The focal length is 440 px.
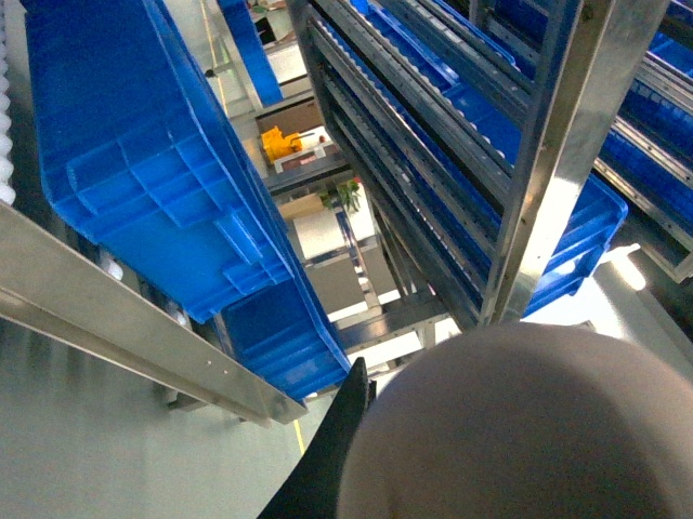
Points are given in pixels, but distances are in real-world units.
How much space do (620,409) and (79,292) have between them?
0.45 meters

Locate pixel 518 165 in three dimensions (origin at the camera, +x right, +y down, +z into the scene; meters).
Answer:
(0.198, -0.131, 0.532)

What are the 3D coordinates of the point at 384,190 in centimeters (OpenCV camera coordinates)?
(8.2, -24.6, 130.9)

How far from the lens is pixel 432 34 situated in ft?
2.35

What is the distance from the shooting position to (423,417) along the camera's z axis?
3.01 inches

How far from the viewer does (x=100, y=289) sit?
16.25 inches

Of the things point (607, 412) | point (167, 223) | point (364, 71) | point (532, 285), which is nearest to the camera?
point (607, 412)

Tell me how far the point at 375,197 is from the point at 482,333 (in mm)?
1242

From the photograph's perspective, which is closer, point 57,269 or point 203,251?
point 57,269

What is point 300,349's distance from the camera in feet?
2.64

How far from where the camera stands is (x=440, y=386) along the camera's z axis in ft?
0.26

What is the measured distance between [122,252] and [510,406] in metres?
0.50

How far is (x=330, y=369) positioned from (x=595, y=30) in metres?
0.75

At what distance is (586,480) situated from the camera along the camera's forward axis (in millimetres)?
63

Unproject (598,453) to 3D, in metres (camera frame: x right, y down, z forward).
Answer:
(0.036, 0.027, 0.064)

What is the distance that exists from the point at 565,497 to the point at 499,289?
29.52 inches

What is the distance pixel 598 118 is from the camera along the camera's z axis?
17.29 inches

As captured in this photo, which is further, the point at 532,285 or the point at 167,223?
the point at 532,285

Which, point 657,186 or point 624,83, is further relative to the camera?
point 657,186

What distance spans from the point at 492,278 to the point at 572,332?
0.69 m

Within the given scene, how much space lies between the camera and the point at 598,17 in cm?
33.9

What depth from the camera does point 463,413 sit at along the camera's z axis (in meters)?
0.07

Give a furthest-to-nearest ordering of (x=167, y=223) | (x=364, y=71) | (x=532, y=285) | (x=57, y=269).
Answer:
(x=364, y=71) → (x=532, y=285) → (x=167, y=223) → (x=57, y=269)
